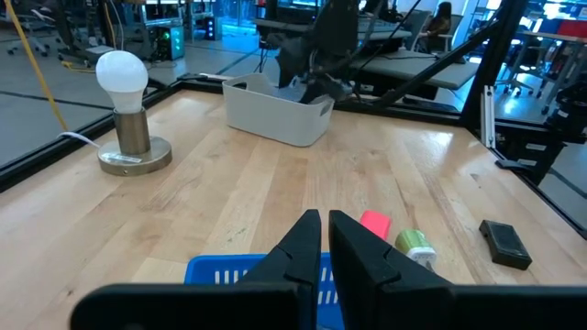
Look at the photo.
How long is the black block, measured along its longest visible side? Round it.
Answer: 6 cm
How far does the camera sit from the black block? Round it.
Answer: 34 cm
